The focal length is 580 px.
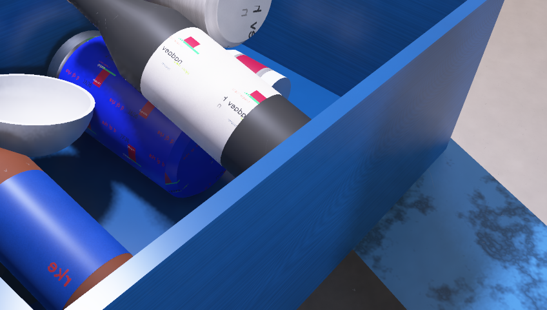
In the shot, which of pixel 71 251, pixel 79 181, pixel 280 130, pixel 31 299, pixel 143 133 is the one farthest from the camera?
pixel 79 181

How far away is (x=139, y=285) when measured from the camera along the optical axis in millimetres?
213

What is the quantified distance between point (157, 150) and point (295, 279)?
137 mm

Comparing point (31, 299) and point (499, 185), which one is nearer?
point (31, 299)

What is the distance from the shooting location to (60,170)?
1.562 feet

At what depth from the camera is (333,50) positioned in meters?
0.559

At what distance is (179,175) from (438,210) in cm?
22.0

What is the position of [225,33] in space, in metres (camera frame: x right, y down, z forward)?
(-0.034, -0.085, 0.408)

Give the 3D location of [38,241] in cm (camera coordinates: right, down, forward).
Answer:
(-12.4, 4.5, 30.6)

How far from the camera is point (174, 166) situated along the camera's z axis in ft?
1.366

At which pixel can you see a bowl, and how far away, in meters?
(42, 108), 0.456 meters

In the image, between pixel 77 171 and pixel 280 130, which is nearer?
pixel 280 130

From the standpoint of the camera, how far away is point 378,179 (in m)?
0.405

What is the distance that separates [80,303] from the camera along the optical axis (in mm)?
202

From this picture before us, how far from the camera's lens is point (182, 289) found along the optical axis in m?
0.244

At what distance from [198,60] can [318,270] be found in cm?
16.3

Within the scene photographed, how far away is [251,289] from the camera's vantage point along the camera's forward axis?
0.312m

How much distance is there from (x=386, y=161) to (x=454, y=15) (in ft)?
0.347
